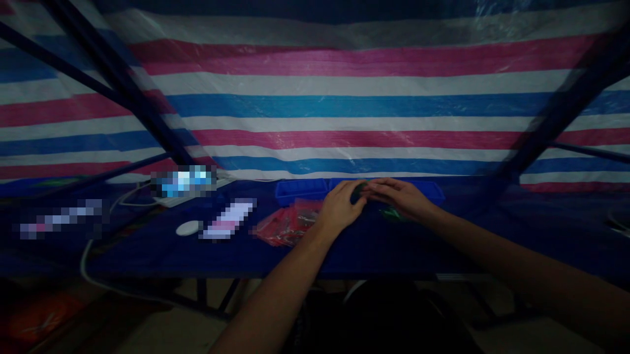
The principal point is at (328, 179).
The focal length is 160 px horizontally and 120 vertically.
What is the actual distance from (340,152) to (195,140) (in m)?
0.516

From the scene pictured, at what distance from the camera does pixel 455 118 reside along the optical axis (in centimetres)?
51.6

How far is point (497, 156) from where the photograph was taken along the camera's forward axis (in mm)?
569

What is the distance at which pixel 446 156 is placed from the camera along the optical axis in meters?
0.600

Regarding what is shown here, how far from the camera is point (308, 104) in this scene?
491 mm

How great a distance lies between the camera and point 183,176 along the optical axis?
1.639ft

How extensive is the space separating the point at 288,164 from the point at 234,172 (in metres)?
0.256

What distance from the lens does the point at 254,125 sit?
521 mm

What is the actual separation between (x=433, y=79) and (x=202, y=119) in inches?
27.89

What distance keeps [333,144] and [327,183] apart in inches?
7.55

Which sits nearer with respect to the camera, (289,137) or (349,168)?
(289,137)

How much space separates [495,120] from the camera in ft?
1.639

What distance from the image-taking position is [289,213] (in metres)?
0.394

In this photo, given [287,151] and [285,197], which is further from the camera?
[287,151]

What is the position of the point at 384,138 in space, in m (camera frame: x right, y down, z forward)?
(0.199, -0.193, 0.572)

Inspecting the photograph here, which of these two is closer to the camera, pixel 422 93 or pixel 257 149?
pixel 422 93

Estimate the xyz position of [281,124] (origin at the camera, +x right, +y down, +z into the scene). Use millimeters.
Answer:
(-154, -235, 522)

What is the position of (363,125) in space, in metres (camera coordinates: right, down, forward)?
(0.118, -0.241, 0.542)

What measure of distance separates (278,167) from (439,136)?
606mm

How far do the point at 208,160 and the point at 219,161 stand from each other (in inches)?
1.65

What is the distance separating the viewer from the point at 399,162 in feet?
2.080
